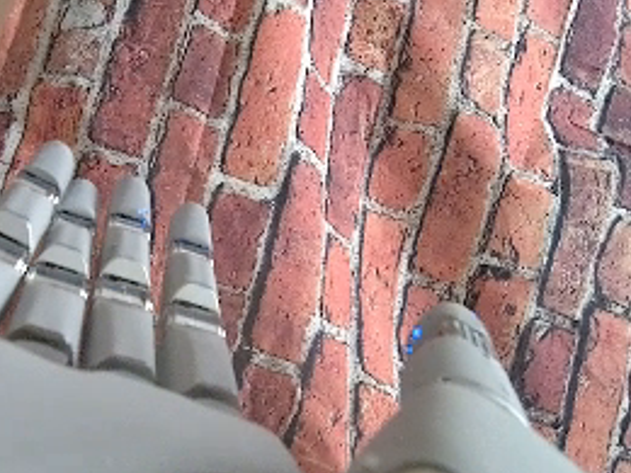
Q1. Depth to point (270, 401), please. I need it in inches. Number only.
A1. 20.8

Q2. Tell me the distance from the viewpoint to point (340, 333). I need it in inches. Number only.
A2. 22.6

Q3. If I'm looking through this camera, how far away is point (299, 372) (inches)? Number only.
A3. 21.1

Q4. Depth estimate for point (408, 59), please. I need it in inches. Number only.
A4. 27.0

